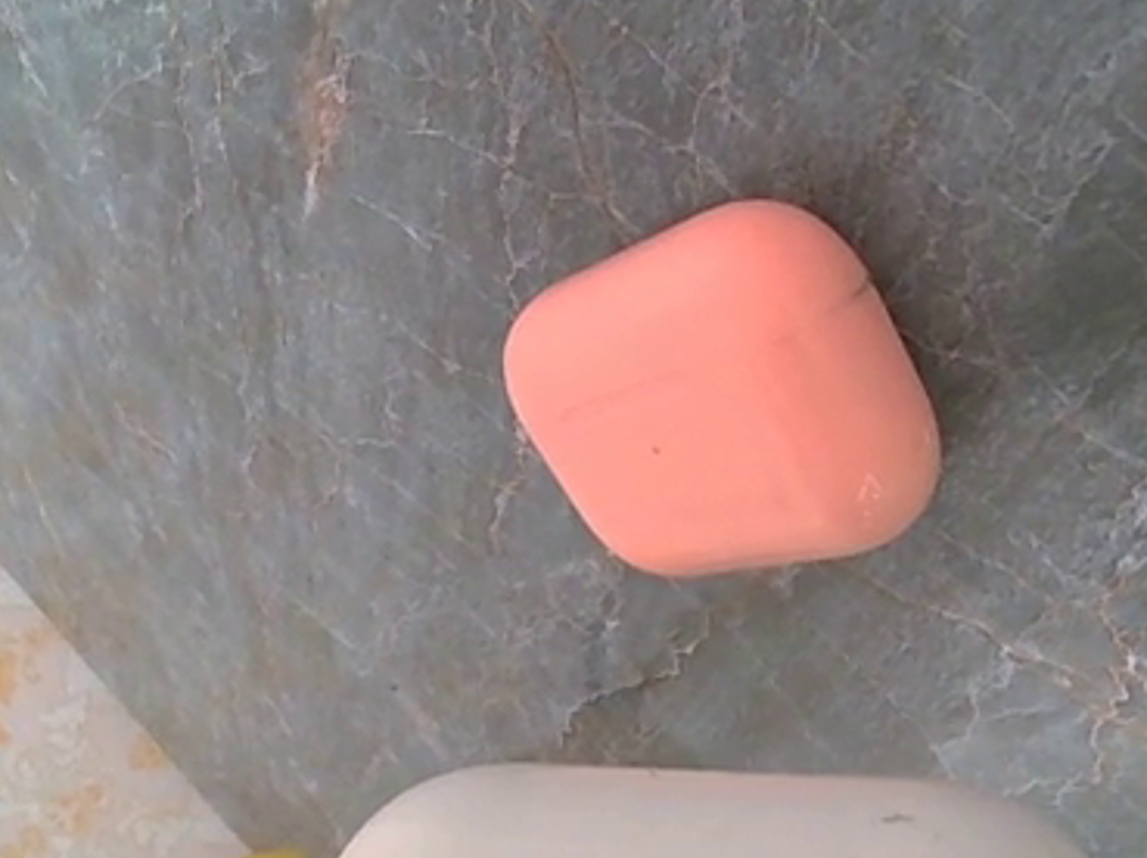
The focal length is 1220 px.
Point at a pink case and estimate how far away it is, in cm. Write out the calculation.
Pixel: (722, 387)
Opposite edges: (642, 244), (801, 560)
Apparent size = sqrt((801 - 642)^2 + (560 - 244)^2) = 354 px
Real size: about 4.3 cm
Distance = focal length * real size / apparent size = 1220 * 4.3 / 354 = 14.8 cm
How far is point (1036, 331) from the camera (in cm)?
13.4
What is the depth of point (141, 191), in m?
0.24
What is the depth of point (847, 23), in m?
0.13
